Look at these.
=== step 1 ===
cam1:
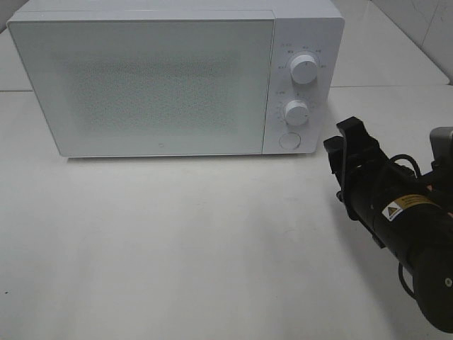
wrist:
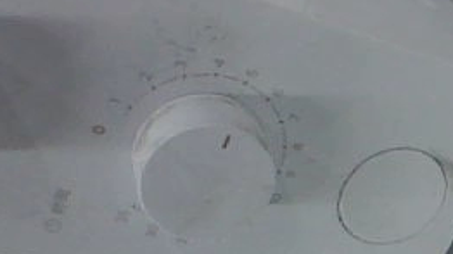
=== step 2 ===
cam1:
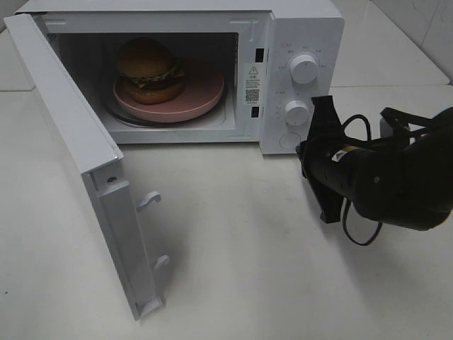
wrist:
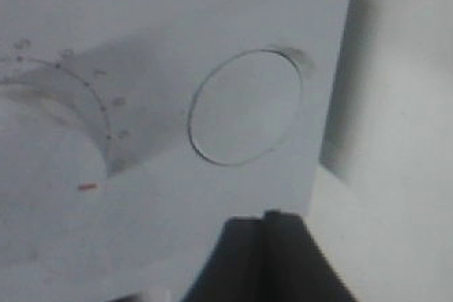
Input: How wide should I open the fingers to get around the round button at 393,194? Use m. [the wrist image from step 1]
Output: 0.035 m, roughly.
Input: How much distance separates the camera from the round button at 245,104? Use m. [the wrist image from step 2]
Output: The camera is 0.179 m from the round button at 245,104.
